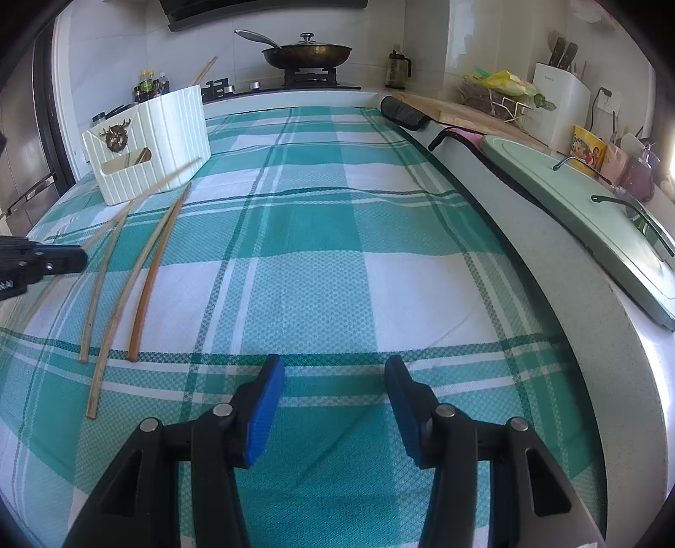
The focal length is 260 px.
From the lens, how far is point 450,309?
0.479 feet

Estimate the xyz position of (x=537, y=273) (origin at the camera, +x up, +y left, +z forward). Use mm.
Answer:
(13, -145, 143)

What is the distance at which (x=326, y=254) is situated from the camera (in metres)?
0.176

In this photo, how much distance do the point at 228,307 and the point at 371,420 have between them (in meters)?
0.102

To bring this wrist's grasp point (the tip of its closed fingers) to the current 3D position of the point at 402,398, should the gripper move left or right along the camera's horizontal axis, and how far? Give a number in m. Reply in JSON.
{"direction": "right", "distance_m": 0.024}

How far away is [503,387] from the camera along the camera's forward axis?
110mm

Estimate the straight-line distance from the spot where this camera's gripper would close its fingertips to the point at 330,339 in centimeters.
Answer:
1.3

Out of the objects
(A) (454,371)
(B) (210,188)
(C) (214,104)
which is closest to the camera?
(A) (454,371)

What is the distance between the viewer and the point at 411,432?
0.073 metres

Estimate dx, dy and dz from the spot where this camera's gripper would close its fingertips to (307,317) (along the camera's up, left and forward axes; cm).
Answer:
(2.2, 1.6, 1.5)

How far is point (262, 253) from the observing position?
0.585 feet

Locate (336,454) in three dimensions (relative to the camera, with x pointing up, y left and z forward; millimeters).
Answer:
(-69, -2, 95)

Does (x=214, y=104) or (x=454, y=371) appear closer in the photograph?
(x=454, y=371)

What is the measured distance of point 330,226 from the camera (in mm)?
199

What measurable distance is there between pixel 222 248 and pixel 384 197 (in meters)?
0.153

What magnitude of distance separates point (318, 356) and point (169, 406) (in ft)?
0.274

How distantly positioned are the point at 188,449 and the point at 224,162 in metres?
0.353

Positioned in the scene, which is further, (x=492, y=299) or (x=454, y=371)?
(x=492, y=299)

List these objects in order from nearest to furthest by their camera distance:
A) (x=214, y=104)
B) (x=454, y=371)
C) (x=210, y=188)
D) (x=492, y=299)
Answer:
(x=454, y=371) < (x=492, y=299) < (x=210, y=188) < (x=214, y=104)

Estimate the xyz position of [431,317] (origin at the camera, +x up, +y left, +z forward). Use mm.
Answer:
(-15, -57, 143)

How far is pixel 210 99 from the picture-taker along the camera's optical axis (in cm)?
58.9

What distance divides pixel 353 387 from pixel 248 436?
6.2cm

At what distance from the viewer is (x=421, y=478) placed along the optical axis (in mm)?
85

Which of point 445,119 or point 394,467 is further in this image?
point 445,119

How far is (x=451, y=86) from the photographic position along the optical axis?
1.823 feet

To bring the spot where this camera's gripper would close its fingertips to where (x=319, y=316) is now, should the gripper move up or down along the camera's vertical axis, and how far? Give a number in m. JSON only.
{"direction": "up", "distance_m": 0.022}

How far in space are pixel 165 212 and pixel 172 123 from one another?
0.361 ft
